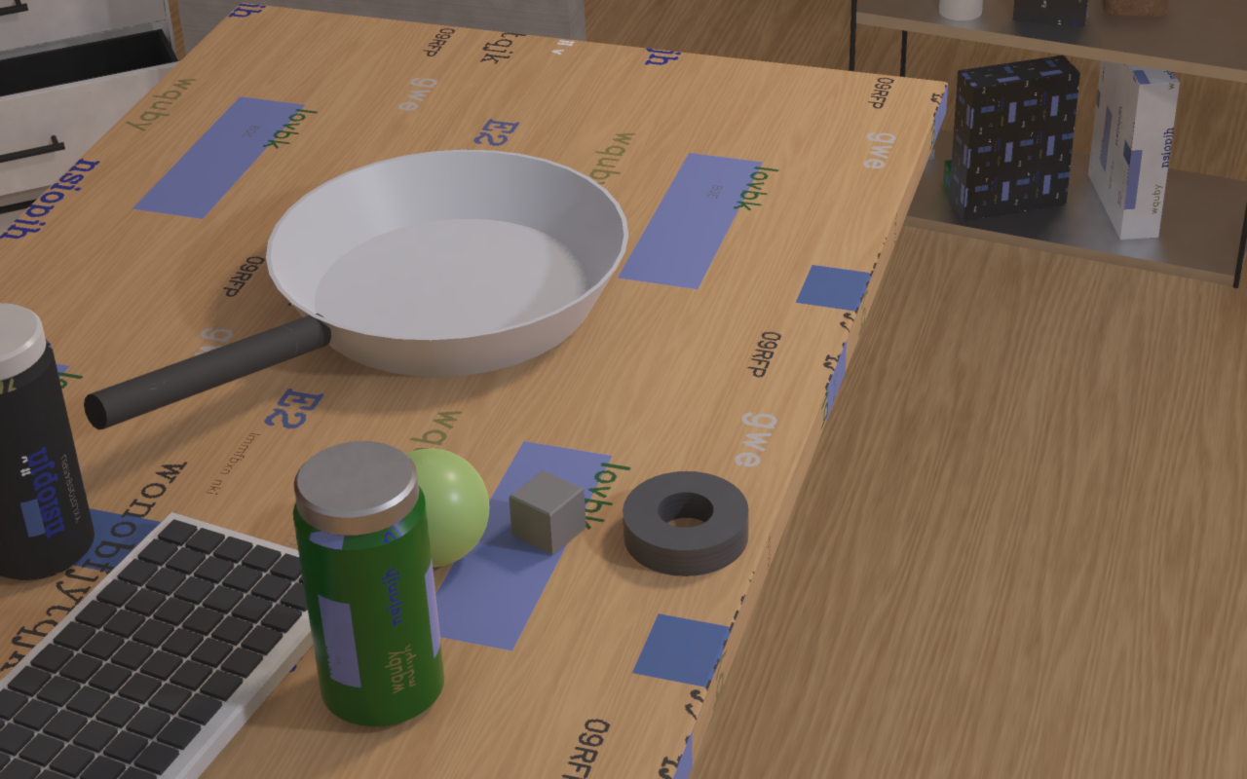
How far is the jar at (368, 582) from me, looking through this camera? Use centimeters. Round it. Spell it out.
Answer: One hundred three centimetres
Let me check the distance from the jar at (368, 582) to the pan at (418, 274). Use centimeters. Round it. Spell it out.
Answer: Forty-five centimetres
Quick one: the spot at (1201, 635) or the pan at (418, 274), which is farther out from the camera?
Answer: The spot at (1201, 635)
